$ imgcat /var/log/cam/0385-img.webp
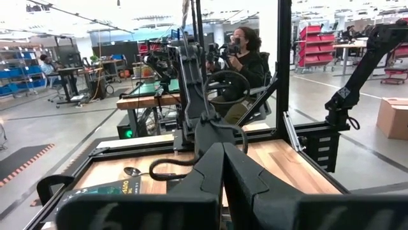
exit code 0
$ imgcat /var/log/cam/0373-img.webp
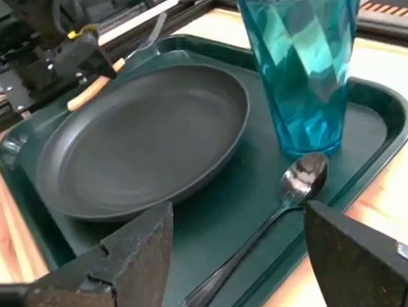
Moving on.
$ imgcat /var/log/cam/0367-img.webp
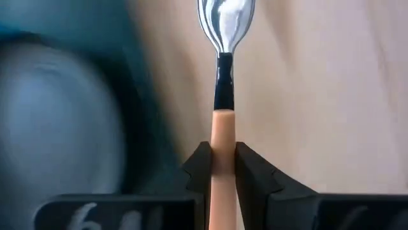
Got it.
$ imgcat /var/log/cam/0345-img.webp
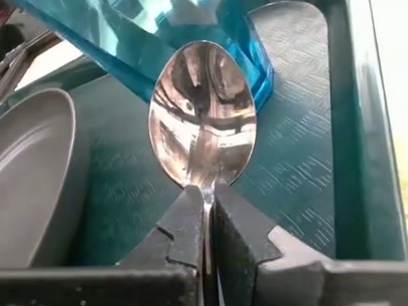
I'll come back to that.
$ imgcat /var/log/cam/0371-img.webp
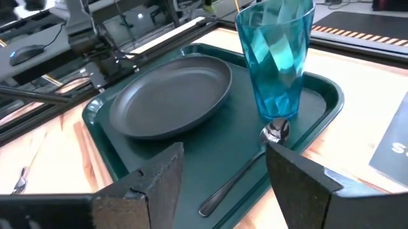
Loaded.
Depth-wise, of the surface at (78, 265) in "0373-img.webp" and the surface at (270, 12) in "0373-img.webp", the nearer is the surface at (78, 265) in "0373-img.webp".
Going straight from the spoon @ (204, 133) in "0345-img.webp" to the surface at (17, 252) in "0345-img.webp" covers 0.17 m.
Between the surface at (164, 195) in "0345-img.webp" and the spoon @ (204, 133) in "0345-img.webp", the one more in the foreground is the spoon @ (204, 133) in "0345-img.webp".
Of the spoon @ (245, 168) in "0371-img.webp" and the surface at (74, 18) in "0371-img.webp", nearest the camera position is the spoon @ (245, 168) in "0371-img.webp".
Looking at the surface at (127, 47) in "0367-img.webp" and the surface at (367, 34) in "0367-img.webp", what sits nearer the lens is the surface at (367, 34) in "0367-img.webp".
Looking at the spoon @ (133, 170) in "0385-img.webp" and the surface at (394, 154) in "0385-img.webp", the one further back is the surface at (394, 154) in "0385-img.webp".
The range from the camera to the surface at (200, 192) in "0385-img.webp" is 0.06 m.
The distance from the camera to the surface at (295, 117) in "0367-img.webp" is 0.20 m.
